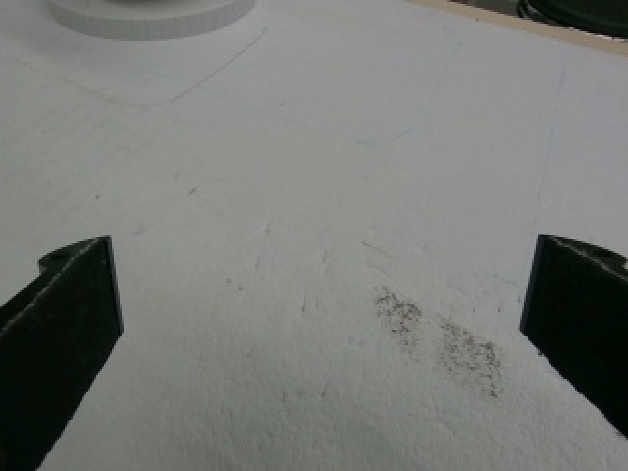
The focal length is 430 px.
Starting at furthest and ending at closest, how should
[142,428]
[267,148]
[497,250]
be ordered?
[267,148] > [497,250] > [142,428]

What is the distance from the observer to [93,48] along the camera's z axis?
0.917 ft

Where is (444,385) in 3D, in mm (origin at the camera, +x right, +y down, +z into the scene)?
(45, 52, 152)

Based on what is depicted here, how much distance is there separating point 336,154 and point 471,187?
0.229ft

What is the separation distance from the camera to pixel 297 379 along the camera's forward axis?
0.147m

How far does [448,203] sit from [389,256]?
0.157 ft

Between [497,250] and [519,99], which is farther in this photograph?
[519,99]

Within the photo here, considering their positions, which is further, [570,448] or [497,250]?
[497,250]

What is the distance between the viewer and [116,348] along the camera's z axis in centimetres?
14.6

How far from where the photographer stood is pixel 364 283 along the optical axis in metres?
0.176

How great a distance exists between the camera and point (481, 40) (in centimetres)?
33.1

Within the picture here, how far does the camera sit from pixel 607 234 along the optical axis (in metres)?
0.209

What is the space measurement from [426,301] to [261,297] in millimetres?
65

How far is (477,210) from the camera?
211 millimetres

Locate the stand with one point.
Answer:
(146,14)

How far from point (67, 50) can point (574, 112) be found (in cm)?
33.1

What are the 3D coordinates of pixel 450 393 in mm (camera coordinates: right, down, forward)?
(46, 54, 150)

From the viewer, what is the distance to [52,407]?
2.51 inches
